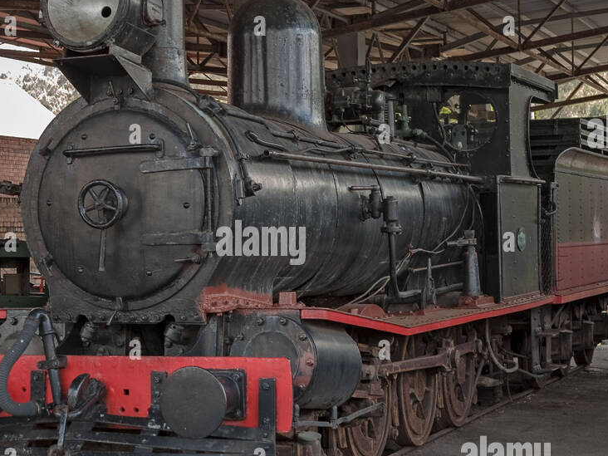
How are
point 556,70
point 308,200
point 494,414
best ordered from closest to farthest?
point 308,200, point 494,414, point 556,70

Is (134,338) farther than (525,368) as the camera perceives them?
No

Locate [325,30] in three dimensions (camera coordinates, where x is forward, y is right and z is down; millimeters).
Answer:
(16368, 326, -3096)

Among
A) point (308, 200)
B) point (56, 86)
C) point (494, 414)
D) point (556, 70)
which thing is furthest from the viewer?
point (56, 86)

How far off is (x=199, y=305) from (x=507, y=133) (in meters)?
4.67

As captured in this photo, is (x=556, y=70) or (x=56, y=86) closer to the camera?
(x=556, y=70)

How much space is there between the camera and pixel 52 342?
5497 millimetres

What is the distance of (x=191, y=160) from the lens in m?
5.62

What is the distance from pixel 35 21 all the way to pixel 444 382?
11637 millimetres

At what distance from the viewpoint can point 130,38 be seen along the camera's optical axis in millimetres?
5734

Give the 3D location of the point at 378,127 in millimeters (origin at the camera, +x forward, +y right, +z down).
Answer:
(8079, 575, -778)

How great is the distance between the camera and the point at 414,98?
9658mm

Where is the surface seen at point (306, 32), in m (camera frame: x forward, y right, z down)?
(7.11, 0.02, -1.33)

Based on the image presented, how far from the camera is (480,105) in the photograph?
960 centimetres

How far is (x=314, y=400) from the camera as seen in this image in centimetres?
561

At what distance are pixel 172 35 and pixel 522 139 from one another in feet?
15.3

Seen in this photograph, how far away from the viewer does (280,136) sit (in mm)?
6283

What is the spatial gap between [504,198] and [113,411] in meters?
4.92

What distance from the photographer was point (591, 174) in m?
11.9

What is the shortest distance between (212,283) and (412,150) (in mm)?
3256

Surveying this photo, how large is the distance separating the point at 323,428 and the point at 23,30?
42.4 ft

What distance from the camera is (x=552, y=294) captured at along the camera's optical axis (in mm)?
10390

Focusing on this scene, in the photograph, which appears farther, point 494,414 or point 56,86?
point 56,86
